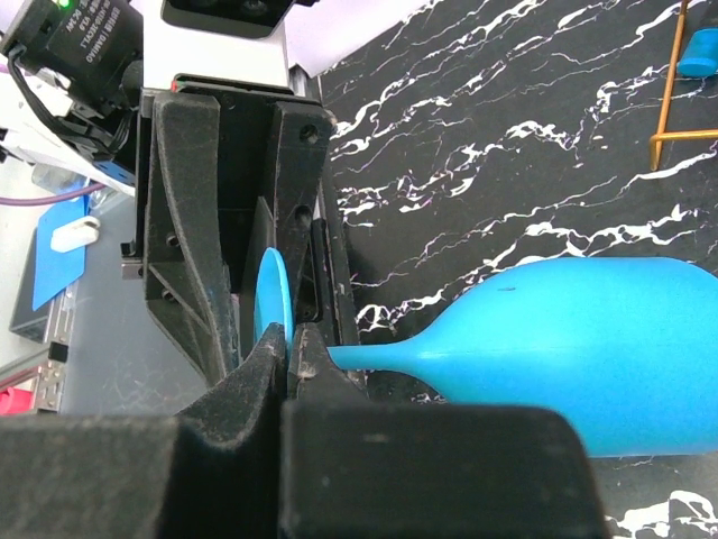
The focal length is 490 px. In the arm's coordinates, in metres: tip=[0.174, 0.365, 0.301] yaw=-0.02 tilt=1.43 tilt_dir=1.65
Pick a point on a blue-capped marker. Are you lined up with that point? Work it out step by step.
Blue-capped marker: pixel (691, 67)
Where the gripper would land if lowered straight down: (357, 367)
Gap right in the picture ≈ 0.190 m
Gap up in the picture ≈ 0.261 m
Picture right, in the arm's axes = (cos(yaw), sin(yaw)) = (cos(-0.02), sin(-0.02)) = (1.000, -0.020)
Picture up, in the arm's axes = (-sin(yaw), cos(yaw)) = (0.020, 1.000)
Move = gap right · picture right + gap up · picture up = 0.190 · (1.000, -0.020) + 0.261 · (0.020, 1.000) = (0.195, 0.257) m
Target = tip + move = (0.174, 0.365) + (0.195, 0.257) = (0.369, 0.622) m
Distance to move = √(0.195² + 0.257²) = 0.323 m
Lined up (within 0.02 m)? 0.323 ≥ 0.02, so no
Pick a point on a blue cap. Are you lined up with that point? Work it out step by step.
Blue cap: pixel (710, 42)
Where the gripper would land if lowered straight down: (357, 367)
Gap right in the picture ≈ 0.207 m
Gap up in the picture ≈ 0.274 m
Picture right, in the arm's axes = (cos(yaw), sin(yaw)) = (cos(-0.02), sin(-0.02)) = (1.000, -0.020)
Picture up, in the arm's axes = (-sin(yaw), cos(yaw)) = (0.020, 1.000)
Move = gap right · picture right + gap up · picture up = 0.207 · (1.000, -0.020) + 0.274 · (0.020, 1.000) = (0.212, 0.270) m
Target = tip + move = (0.174, 0.365) + (0.212, 0.270) = (0.386, 0.635) m
Distance to move = √(0.212² + 0.270²) = 0.343 m
Lined up (within 0.02 m)? 0.343 ≥ 0.02, so no
